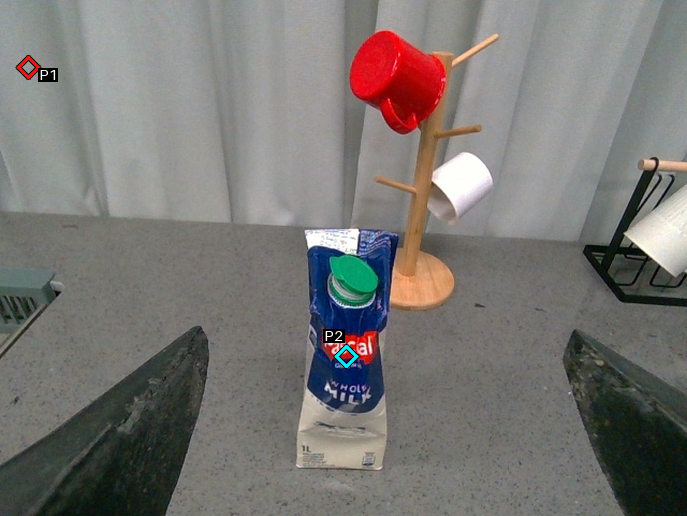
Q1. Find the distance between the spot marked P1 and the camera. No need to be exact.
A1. Roughly 583 millimeters

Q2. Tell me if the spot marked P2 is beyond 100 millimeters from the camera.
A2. Yes

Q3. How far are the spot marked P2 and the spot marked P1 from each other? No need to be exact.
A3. Roughly 628 millimeters

